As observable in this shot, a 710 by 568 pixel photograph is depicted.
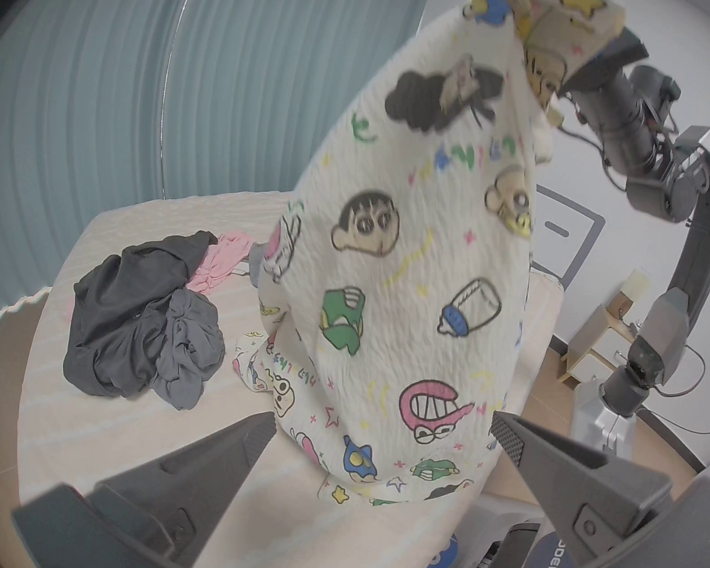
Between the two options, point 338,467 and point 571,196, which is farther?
point 571,196

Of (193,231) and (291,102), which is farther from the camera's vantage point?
(291,102)

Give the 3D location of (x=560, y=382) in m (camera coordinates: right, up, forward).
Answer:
(1.131, -0.535, 0.913)

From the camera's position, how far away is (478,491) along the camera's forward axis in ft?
0.704

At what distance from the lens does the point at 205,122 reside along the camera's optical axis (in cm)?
103.8

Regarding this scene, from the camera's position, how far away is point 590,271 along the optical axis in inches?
34.83

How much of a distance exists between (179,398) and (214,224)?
676 millimetres

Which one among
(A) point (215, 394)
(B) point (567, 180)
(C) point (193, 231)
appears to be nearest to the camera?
(A) point (215, 394)

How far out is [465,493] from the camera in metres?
0.214

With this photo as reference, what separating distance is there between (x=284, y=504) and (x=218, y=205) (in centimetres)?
109.2

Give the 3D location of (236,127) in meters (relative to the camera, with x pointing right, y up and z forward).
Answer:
(-0.721, 0.930, 1.168)

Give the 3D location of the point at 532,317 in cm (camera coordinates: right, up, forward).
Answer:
(60.2, -10.7, 64.5)

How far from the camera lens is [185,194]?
1.186 m

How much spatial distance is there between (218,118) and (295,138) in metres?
0.529

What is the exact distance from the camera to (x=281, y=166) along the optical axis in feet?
4.941

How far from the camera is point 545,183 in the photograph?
3.301 feet

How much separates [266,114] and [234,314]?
4.599ft

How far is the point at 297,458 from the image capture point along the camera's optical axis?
24.0 cm

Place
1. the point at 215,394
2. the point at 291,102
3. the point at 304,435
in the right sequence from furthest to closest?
the point at 291,102 → the point at 215,394 → the point at 304,435

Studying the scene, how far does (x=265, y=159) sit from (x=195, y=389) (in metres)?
1.530

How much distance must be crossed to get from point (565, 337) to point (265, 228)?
5.542 feet

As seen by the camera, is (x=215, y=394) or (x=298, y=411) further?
(x=215, y=394)

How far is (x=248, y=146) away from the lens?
1282mm
